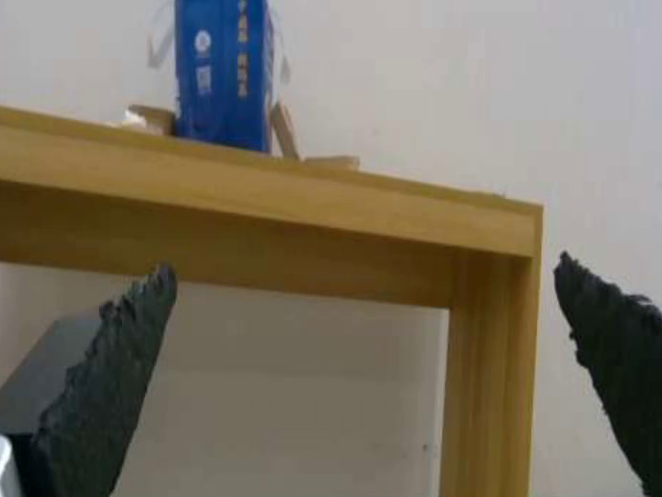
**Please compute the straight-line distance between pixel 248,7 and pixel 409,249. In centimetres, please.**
69.7

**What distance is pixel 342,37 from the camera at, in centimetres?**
153.2

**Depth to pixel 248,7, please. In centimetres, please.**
106.1

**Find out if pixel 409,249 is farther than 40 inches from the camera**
Yes.

